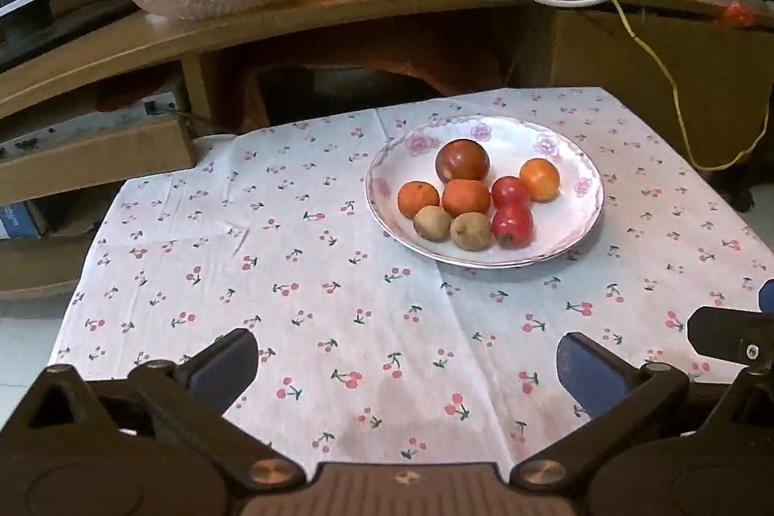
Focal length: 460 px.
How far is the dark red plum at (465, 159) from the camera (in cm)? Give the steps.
Actual span ≈ 4.3 cm
Endpoints: (434, 161), (488, 158)
Apparent span = √((488 - 434)² + (161 - 158)²) = 54 px
Depth = focal length × actual span / apparent span = 460 × 4.3 / 54 = 36.6 cm
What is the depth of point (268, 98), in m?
0.517
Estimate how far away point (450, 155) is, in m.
0.358
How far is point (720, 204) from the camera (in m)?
0.349
